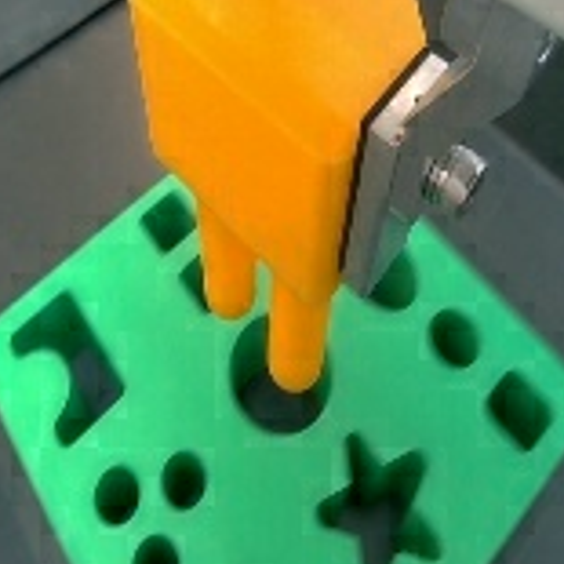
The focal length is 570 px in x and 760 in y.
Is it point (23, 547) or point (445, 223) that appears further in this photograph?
point (445, 223)

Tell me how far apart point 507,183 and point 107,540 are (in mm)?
313

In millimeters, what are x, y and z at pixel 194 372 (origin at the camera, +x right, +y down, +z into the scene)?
(-44, 34, 283)

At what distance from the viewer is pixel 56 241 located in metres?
0.372

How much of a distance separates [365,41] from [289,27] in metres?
0.016

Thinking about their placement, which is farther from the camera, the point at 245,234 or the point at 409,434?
the point at 409,434

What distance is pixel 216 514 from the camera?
254 mm

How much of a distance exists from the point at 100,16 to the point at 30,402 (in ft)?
0.957

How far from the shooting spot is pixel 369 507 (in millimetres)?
303

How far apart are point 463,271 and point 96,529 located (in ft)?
0.692

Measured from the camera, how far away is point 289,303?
16.1 centimetres

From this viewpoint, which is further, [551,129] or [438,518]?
[551,129]

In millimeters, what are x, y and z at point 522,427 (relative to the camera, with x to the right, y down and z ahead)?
(123, 56, 304)

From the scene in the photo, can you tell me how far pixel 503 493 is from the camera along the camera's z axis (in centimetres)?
26.5

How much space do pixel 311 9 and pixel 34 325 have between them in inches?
9.14

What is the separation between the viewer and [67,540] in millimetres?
246

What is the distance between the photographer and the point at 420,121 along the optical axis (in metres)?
0.101

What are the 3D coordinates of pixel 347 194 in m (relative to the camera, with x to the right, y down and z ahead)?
(0.013, -0.013, 0.113)

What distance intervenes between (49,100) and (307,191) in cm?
37.6

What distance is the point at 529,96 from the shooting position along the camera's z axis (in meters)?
0.395

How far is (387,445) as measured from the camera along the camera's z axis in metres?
0.271

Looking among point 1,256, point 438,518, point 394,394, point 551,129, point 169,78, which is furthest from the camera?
point 551,129

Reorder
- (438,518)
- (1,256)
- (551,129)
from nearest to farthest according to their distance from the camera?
(438,518) < (1,256) < (551,129)
